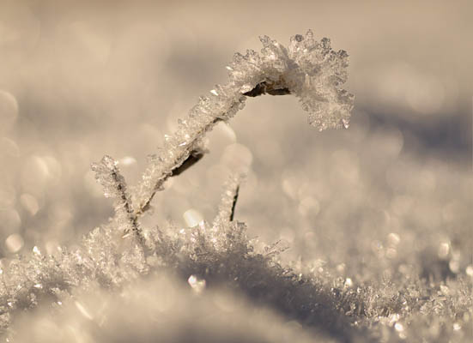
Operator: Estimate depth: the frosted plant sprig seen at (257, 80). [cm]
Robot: 13.9 cm.
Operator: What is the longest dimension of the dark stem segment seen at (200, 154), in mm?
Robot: 35 mm or so.
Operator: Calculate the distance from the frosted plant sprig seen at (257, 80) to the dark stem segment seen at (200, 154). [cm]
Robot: approx 2.0 cm
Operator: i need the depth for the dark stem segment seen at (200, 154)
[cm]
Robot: Roughly 14.9 cm.
